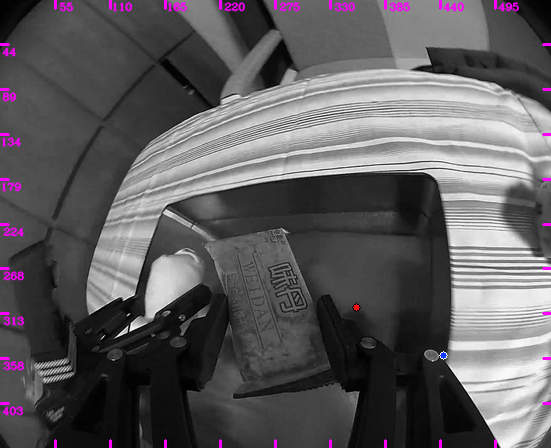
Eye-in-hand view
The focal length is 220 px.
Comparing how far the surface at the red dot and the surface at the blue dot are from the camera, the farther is the surface at the red dot.
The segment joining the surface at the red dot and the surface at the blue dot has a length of 80 mm.
